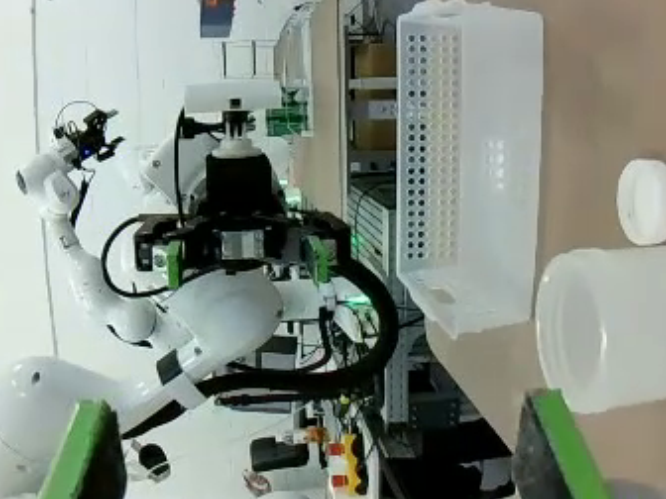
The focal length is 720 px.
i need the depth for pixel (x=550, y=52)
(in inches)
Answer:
It's 21.7in away.
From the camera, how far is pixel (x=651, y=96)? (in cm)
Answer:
It's about 41.6cm away.
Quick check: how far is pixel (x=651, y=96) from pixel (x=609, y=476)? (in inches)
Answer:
Just about 10.6in.
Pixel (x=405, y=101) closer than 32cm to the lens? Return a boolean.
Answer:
false
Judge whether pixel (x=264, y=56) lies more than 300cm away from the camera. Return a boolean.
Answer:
true
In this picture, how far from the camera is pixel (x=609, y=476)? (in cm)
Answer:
That's 48.1cm.
